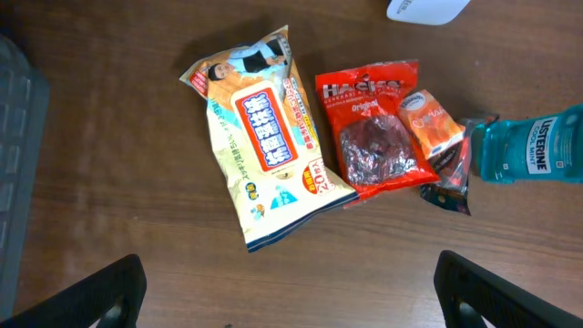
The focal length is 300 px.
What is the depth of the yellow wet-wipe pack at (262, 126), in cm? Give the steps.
Real span ≈ 20.3 cm
Edge pixels: (231, 49), (302, 222)
Span in pixels = sqrt((302 - 231)^2 + (222 - 49)^2) = 187 px
Depth = focal length * real span / span in pixels = 300 * 20.3 / 187 = 32.6 cm
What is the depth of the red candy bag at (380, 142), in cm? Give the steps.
Real span ≈ 14.1 cm
Edge pixels: (365, 66), (390, 189)
Span in pixels = sqrt((390 - 365)^2 + (189 - 66)^2) = 126 px
Depth = focal length * real span / span in pixels = 300 * 14.1 / 126 = 33.6 cm
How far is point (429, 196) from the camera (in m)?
0.36
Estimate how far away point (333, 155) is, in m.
0.36
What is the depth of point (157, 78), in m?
0.35
